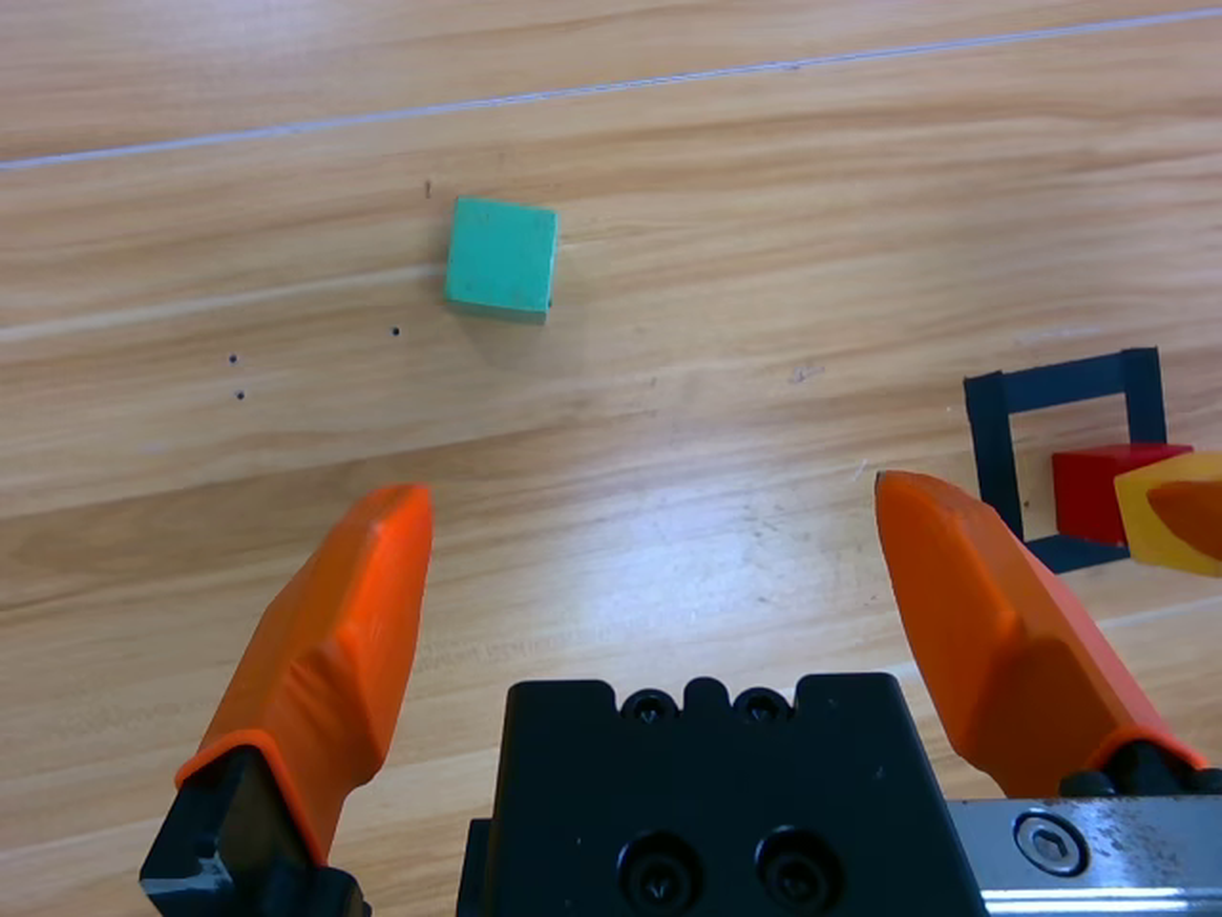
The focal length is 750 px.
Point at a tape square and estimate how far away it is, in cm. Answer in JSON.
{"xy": [1007, 405], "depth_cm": 35.9}
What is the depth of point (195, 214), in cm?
31.6
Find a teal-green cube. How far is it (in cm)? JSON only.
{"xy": [503, 256], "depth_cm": 29.0}
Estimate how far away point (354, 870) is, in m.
0.34
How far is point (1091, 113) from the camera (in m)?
0.35
